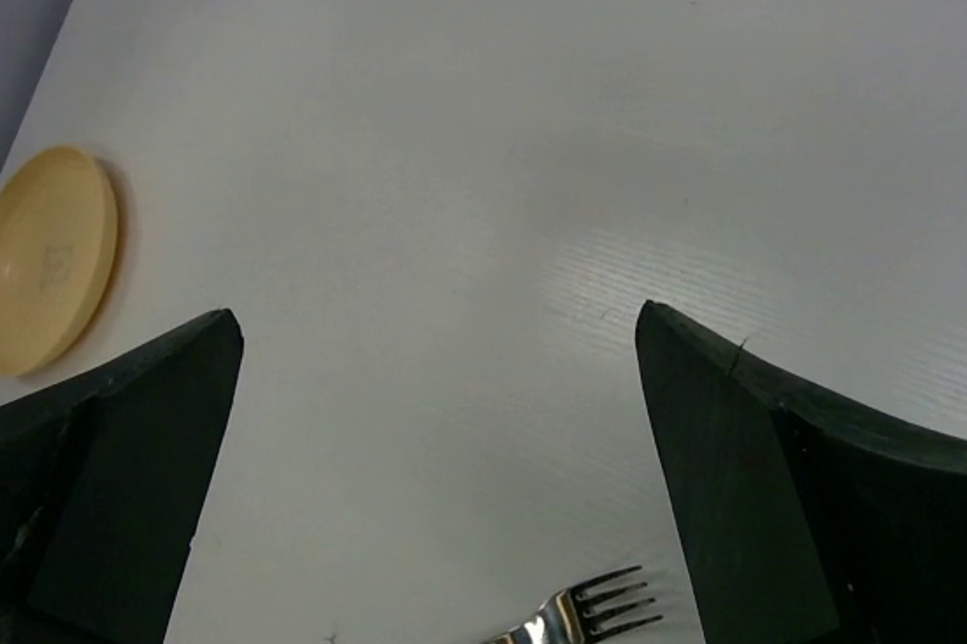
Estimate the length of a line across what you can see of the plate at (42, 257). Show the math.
Physical size ≈ 19.7 cm
Opposite edges: (0, 374), (83, 152)
Size in pixels = √((83 - 0)² + (374 - 152)²) = 237 px
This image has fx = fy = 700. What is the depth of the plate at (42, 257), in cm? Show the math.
Depth = focal length · physical size / size in pixels = 700 · 19.7 / 237 = 58.2 cm
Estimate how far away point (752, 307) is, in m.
0.297
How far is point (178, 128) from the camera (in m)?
0.552
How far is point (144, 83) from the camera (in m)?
0.597
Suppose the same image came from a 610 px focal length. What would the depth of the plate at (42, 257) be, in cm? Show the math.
Depth = focal length · physical size / size in pixels = 610 · 19.7 / 237 = 50.7 cm
